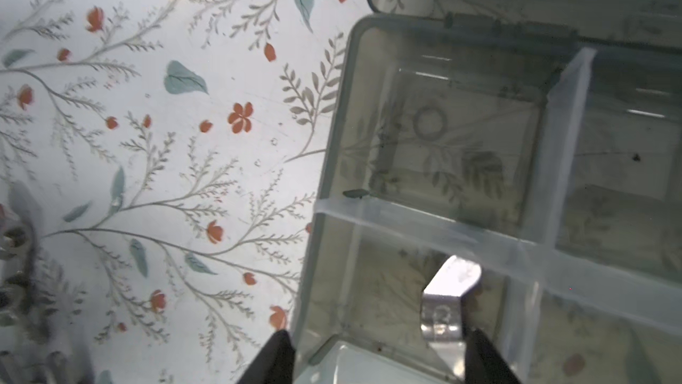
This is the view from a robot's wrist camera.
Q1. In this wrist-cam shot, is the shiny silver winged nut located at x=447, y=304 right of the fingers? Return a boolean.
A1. true

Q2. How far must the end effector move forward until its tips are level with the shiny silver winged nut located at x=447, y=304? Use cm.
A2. 3.8cm forward.

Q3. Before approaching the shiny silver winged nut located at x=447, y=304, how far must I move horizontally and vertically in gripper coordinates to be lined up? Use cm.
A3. 2.9cm right, 2.9cm down.

